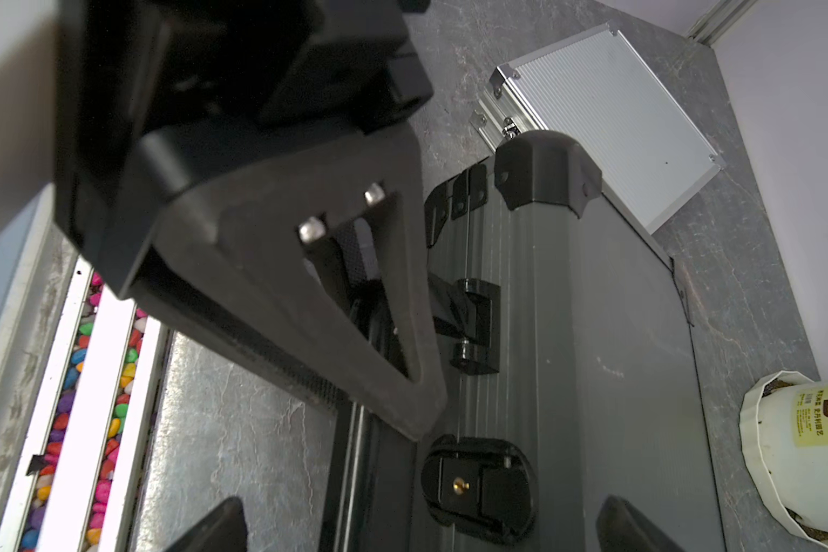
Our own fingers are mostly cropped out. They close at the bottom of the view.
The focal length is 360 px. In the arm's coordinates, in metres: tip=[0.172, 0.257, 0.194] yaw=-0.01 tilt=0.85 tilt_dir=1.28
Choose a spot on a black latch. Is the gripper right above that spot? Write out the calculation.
Black latch: at (477, 473)
Spot straight below the gripper: (343, 477)
Gap right in the image ≈ 0.028 m
Gap up in the image ≈ 0.009 m
Image right, in the arm's axes = (cos(yaw), sin(yaw)) = (cos(-0.01), sin(-0.01)) = (1.000, -0.010)
Image up, in the arm's axes = (-sin(yaw), cos(yaw)) = (0.010, 1.000)
Move = gap right · image right + gap up · image up = 0.028 · (1.000, -0.010) + 0.009 · (0.010, 1.000) = (0.028, 0.009) m
Target = tip + move = (0.172, 0.257) + (0.028, 0.009) = (0.200, 0.266) m
Length of the move = √(0.028² + 0.009²) = 0.029 m
Lined up (within 0.02 m)? 0.029 ≥ 0.02, so no
